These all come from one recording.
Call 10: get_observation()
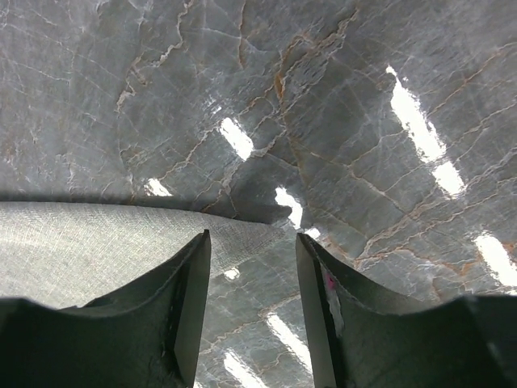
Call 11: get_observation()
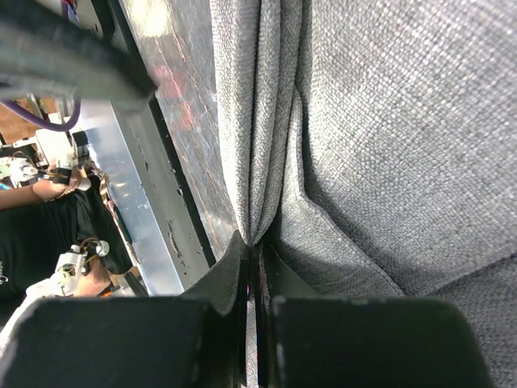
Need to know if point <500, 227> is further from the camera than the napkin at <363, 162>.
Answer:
No.
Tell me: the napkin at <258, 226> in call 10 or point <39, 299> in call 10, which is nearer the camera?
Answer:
The napkin at <258, 226> in call 10.
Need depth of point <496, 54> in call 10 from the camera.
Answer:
10.8 cm.
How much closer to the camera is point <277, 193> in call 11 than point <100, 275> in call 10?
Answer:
10.4 cm.
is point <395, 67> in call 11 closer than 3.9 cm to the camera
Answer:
No.
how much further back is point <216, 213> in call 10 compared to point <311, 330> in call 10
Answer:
6.0 cm.
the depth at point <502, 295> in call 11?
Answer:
6.9 cm.
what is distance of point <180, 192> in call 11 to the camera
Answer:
25.1 cm.
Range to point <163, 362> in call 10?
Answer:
7.1 cm.
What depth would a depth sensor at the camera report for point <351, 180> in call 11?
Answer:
9.0 cm.
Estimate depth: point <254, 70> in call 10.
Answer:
13.0 cm.
